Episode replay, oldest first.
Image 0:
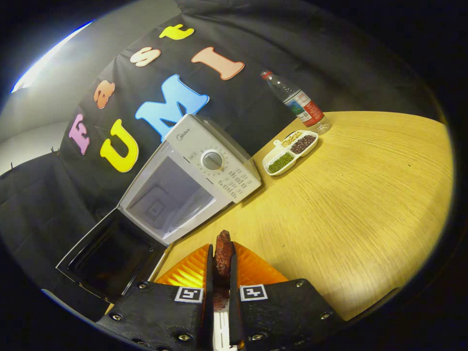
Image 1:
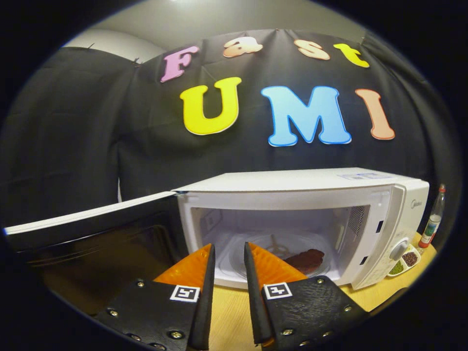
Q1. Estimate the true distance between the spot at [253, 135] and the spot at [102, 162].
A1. 80.5 centimetres

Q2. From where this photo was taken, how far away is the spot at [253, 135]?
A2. 59.9 centimetres

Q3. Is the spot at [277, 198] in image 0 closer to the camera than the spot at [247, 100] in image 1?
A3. yes

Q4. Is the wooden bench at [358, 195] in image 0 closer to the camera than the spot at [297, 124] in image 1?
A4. yes

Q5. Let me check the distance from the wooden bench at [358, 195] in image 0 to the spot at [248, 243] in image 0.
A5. 18.0 centimetres

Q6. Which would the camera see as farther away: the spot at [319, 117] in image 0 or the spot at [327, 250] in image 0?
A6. the spot at [319, 117] in image 0

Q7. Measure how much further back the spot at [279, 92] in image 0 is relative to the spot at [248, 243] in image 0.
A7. 8.0 centimetres

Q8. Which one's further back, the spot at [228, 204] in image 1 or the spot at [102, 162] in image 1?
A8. the spot at [102, 162] in image 1

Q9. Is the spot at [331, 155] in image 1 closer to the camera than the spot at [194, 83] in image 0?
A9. yes

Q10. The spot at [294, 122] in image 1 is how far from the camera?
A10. 55.2 centimetres

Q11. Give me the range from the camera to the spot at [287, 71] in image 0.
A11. 59.3 centimetres

